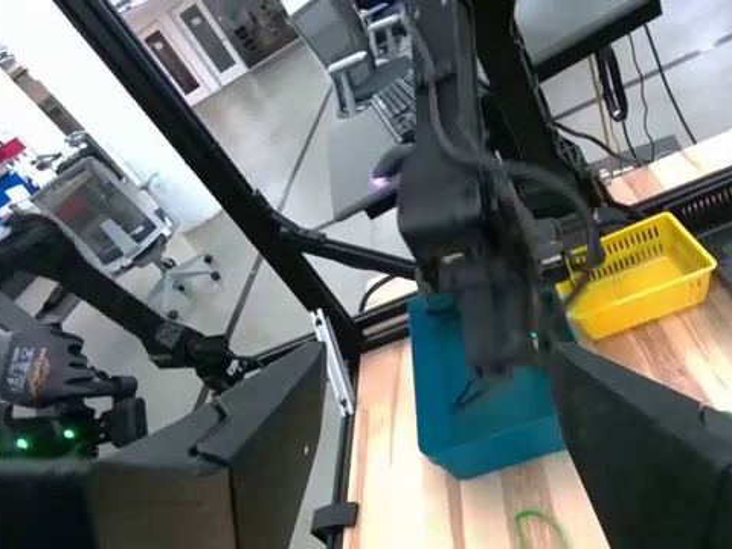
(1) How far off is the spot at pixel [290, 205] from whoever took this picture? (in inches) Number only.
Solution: 144.3
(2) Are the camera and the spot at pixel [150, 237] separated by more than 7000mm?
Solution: no
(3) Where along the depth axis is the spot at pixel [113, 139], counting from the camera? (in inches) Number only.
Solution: 141.1
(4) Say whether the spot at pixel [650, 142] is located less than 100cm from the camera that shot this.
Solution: no
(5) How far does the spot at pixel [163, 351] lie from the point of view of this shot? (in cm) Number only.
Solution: 75.7
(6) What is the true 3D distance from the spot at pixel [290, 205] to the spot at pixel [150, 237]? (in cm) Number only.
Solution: 97.0
